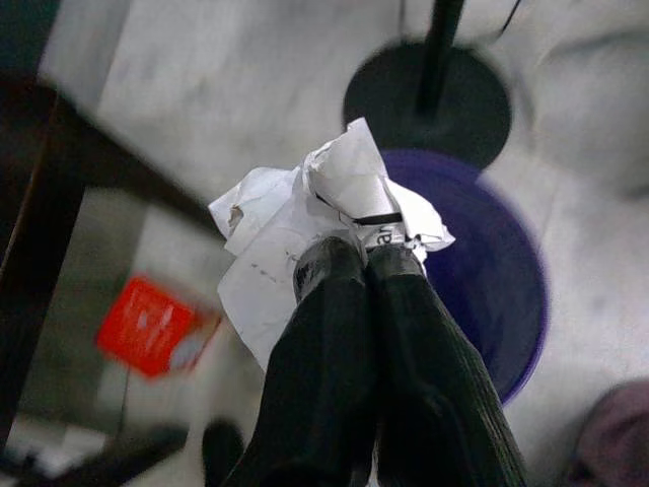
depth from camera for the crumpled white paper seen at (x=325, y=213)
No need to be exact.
roughly 105 mm
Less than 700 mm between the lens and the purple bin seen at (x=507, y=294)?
yes
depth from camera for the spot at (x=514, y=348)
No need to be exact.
roughly 400 mm
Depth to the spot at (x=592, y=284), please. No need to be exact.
roughly 645 mm
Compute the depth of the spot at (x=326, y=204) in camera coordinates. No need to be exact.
roughly 104 mm
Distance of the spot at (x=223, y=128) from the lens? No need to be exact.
roughly 779 mm
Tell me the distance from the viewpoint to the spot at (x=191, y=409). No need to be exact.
roughly 672 mm
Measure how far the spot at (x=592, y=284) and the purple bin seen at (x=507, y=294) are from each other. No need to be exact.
roughly 322 mm
